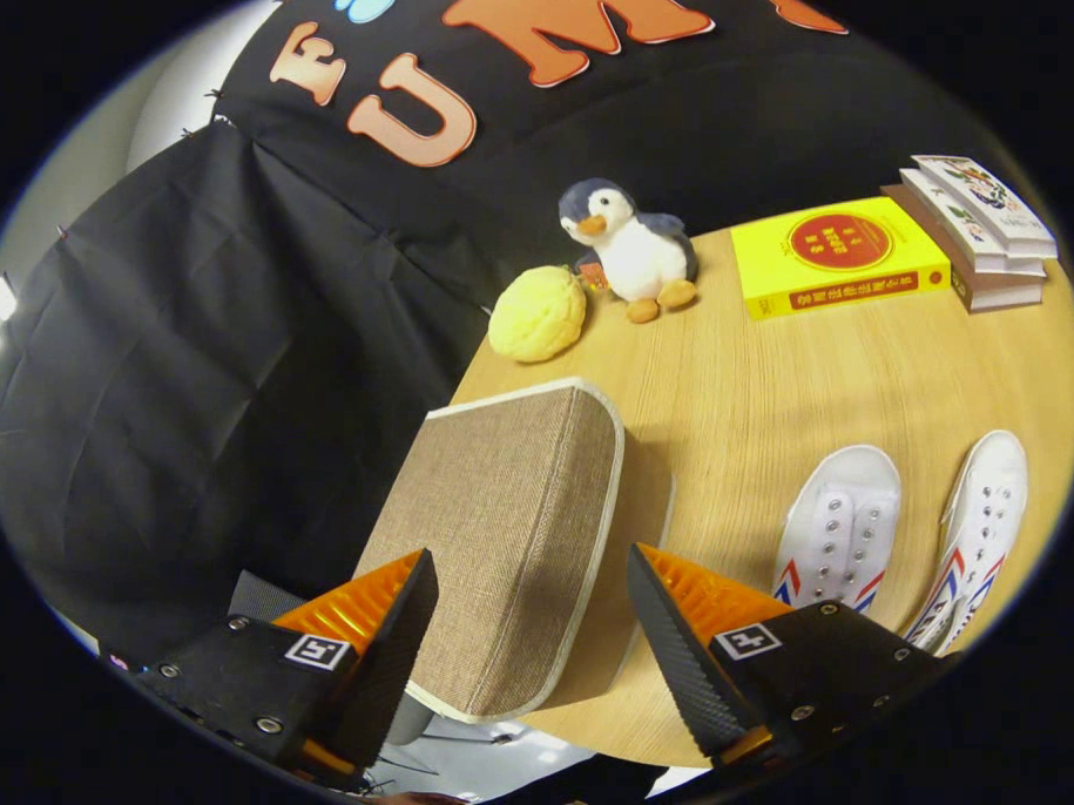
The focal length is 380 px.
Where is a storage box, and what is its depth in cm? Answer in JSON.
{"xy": [501, 535], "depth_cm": 21.4}
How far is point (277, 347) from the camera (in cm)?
89.7
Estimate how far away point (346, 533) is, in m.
1.025
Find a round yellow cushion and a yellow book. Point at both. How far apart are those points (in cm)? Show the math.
Round yellow cushion: pixel (537, 312), depth ~ 54.3 cm
Yellow book: pixel (836, 256), depth ~ 29.6 cm
Difference in the image plane ~ 33.3 cm
Depth difference = 54.3 - 29.6 = 24.7 cm
Distance = sqrt(difference in the image plane**2 + depth difference**2) = sqrt(33.3**2 + 24.7**2) = 41.5 cm
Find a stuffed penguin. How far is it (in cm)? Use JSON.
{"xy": [636, 248], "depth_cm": 45.1}
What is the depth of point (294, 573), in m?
0.888
